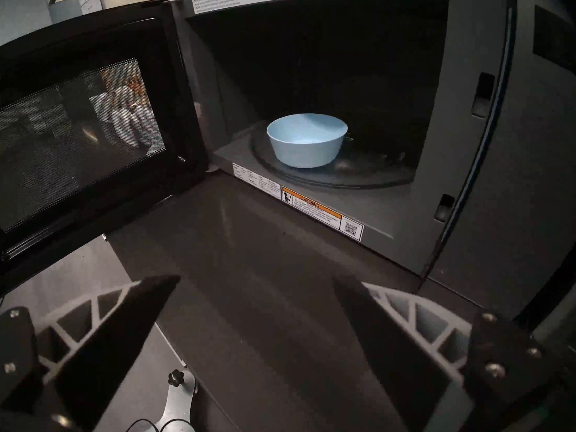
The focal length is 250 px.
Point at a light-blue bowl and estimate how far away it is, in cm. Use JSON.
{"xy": [300, 151], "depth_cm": 34.4}
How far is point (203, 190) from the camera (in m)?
0.47
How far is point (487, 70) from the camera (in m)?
0.13
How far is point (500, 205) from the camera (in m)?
0.14
